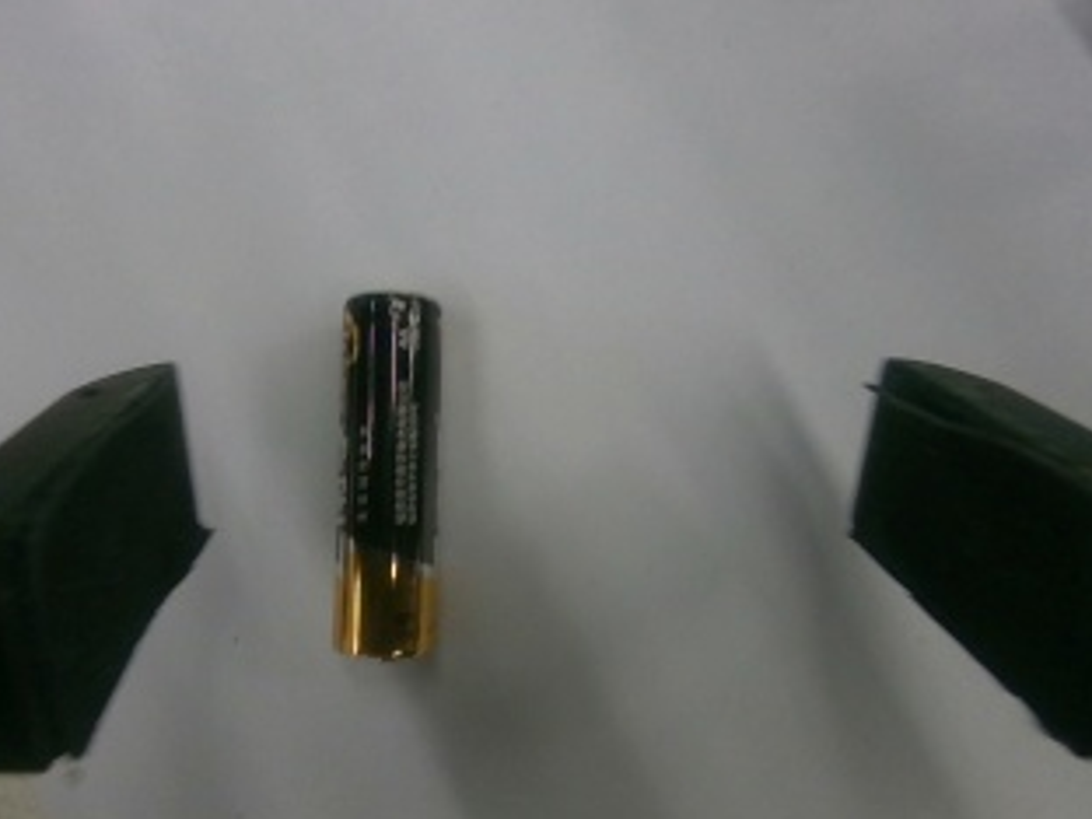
Query: Let's figure out how wide the black-and-gold cylindrical battery is.
Result: 0.5 inches
Query: How far does the camera sit from the black-and-gold cylindrical battery?
Result: 4.1 inches
Query: I'd like the real length of the black-and-gold cylindrical battery, please.
Result: 2.0 inches
